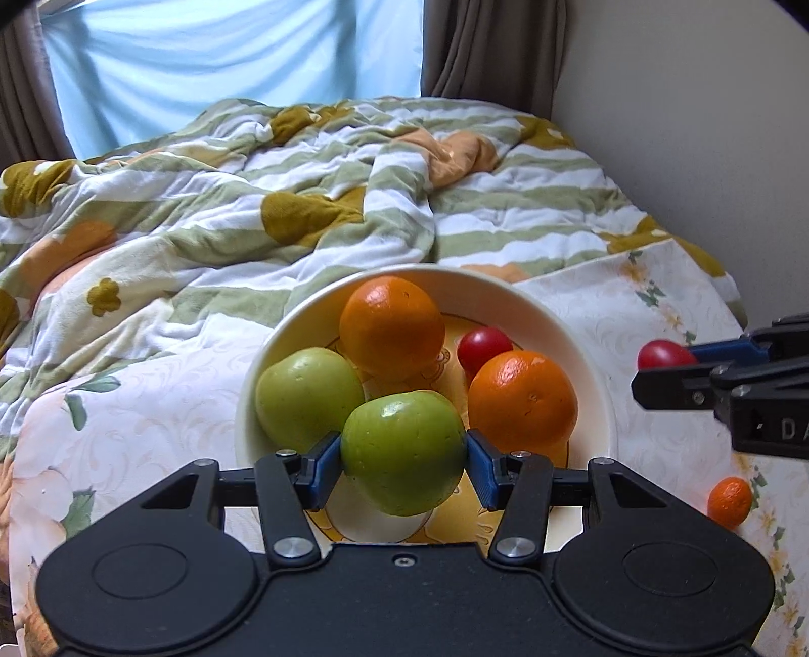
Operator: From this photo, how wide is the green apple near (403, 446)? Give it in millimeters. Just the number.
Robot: 43
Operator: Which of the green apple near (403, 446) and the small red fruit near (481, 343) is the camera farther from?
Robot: small red fruit
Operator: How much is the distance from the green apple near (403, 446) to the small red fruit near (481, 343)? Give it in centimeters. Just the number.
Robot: 10.6
